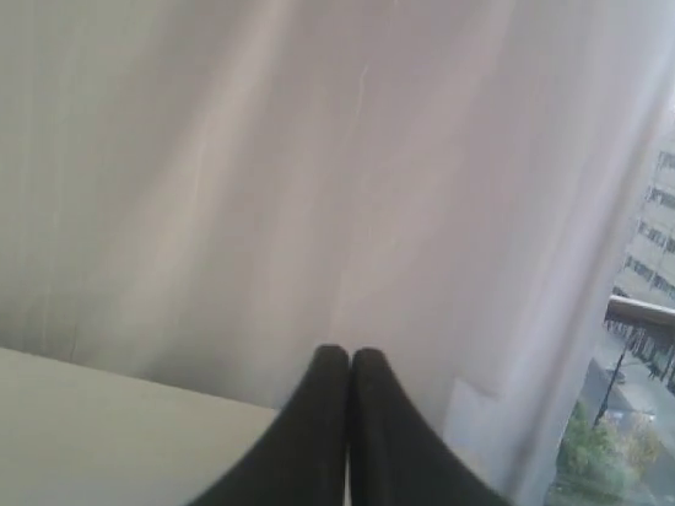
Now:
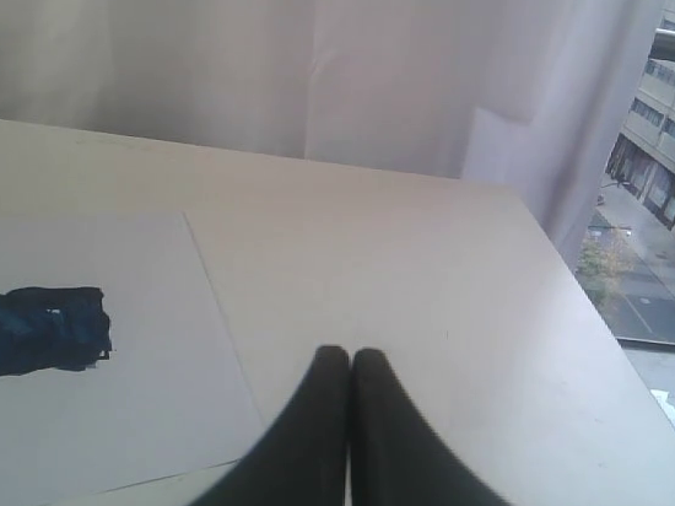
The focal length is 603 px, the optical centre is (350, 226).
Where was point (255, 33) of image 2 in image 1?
[288, 314]
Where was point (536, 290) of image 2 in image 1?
out of view
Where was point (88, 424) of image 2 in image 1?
out of view
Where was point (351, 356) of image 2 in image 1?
on the gripper
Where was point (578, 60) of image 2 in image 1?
[536, 356]
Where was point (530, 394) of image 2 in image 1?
out of view
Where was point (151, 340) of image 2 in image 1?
out of view
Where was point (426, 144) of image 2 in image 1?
hidden
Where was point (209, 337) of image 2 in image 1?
out of view
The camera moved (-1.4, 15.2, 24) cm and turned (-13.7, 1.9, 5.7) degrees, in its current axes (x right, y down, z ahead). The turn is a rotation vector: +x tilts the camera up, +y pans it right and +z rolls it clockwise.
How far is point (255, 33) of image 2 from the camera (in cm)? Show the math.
Match in image 1: (288, 314)
Lens distortion: small
Corrected for the turn = (288, 314) rotated by (13.7, -1.9, -5.7) degrees = (270, 176)
Disparity in y = 176 - 33 = 143 px
Pixels from centre = 176 - 226 = -50 px
Depth = (focal length * move down - pixels from centre * move ahead) / disparity = (603 * 15.2 - (-50) * 24) / 143 = (9165.6 - (-1200)) / 143 = 10365.6 / 143 = 72.5 cm
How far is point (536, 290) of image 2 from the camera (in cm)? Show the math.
Match in image 1: out of view, so can't triangulate
Depth ≈ 56.6 cm
